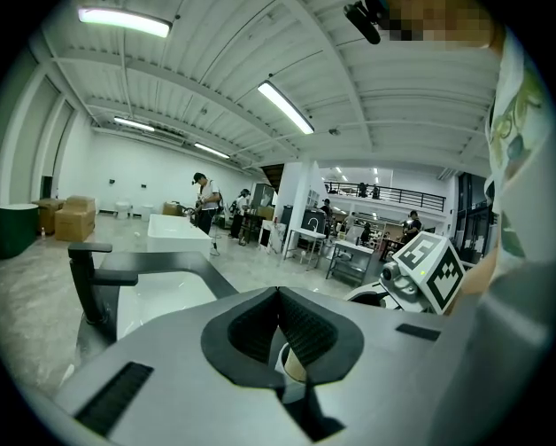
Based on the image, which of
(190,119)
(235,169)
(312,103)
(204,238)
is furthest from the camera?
(235,169)

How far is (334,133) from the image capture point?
2059 mm

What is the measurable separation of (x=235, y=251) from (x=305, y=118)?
10.267ft

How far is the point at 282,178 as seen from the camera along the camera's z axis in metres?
4.306

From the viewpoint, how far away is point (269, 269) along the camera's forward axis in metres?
2.601

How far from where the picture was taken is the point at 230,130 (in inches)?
129.60

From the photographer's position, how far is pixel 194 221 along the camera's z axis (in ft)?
7.079

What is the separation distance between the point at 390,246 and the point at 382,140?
4.027 meters

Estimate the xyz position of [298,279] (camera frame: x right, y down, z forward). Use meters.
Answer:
(0.399, 1.088, 2.441)

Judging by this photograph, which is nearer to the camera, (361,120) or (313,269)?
(361,120)

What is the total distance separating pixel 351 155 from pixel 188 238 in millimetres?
3730

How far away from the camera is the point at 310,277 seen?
2616mm

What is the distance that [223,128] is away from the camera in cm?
317.7

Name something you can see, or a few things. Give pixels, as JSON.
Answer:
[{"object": "cup", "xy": [292, 362]}]

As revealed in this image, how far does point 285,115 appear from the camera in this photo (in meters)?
2.380

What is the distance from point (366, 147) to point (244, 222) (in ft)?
13.157

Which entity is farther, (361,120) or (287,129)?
(287,129)

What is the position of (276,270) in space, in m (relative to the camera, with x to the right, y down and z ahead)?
(-0.026, 0.971, 2.626)
